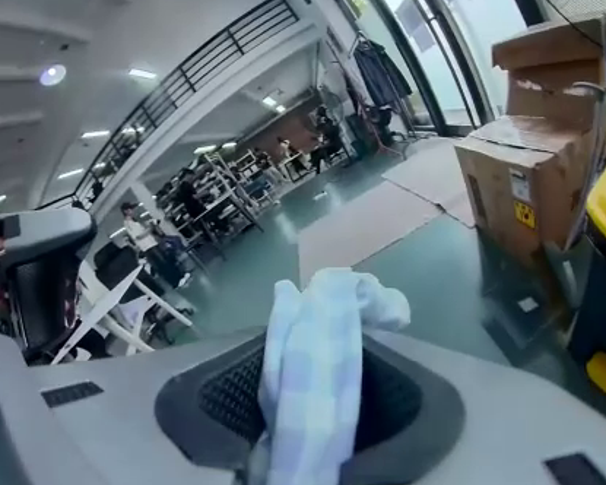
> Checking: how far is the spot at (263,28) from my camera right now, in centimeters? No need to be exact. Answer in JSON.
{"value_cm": 312}
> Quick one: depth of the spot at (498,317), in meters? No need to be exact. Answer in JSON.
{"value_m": 0.60}
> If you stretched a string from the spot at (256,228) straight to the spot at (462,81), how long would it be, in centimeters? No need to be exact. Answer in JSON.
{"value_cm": 340}
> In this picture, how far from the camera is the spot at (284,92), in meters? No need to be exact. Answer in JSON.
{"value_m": 5.29}
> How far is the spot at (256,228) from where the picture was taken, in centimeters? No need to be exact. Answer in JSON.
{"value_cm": 370}
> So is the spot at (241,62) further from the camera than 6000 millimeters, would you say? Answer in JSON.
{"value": false}
